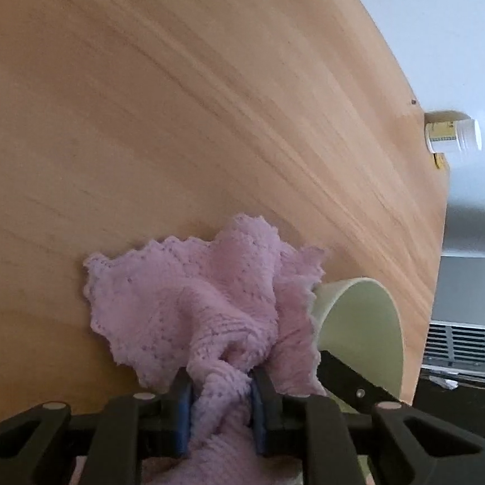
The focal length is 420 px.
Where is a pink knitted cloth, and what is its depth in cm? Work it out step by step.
Position in the image: (224, 306)
Opposite edges: (113, 355), (318, 353)
Size in the image = √((318 - 113)² + (355 - 353)²) = 205 px
True size ≈ 7.7 cm
Distance = focal length × true size / size in the image = 420 × 7.7 / 205 = 15.8 cm
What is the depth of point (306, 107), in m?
0.26
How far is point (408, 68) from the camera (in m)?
0.39
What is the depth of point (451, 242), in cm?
73.9
